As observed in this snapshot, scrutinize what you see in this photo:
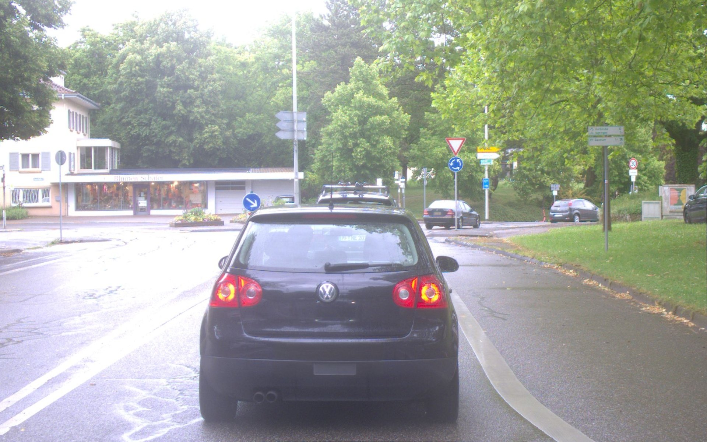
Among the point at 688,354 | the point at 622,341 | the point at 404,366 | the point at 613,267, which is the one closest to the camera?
the point at 404,366

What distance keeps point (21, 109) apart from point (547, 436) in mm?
34035

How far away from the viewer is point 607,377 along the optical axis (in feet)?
36.5

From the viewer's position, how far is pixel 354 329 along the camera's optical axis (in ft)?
25.3

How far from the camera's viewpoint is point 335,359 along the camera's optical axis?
25.4ft

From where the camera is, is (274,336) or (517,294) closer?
(274,336)

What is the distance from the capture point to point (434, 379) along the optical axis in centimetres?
776

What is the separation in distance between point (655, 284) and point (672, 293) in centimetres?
198

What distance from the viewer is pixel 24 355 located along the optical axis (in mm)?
12189

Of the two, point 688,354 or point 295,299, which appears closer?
point 295,299

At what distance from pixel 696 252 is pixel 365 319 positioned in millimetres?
19960

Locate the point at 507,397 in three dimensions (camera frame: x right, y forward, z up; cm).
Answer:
(123, 988, -141)

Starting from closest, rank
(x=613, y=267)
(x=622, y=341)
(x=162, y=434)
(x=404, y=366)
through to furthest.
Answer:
(x=404, y=366)
(x=162, y=434)
(x=622, y=341)
(x=613, y=267)

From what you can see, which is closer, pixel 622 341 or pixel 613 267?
pixel 622 341

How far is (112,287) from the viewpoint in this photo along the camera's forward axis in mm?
21706

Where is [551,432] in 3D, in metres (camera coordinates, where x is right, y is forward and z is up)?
(1.35, 8.48, -1.44)

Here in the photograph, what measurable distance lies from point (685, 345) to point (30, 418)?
305 inches

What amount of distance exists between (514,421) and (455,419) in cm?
66

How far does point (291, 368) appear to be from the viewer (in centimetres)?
766

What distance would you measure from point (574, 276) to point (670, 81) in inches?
667

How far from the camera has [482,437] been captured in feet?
26.7

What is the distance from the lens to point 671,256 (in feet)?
86.0

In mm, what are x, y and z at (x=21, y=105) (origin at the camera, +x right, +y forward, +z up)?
(-10442, 39945, 3500)
